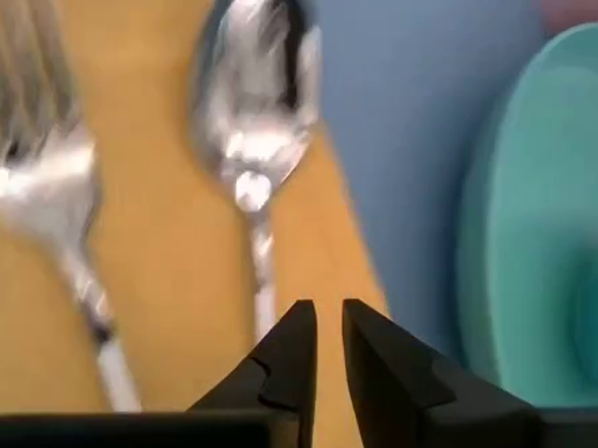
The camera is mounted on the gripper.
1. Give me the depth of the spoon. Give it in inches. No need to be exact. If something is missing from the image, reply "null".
about 5 inches
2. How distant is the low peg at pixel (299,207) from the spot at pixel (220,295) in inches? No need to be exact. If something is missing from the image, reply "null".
null
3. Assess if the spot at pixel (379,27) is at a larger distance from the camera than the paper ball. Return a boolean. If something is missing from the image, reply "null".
null
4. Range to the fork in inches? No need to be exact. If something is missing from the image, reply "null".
about 4 inches
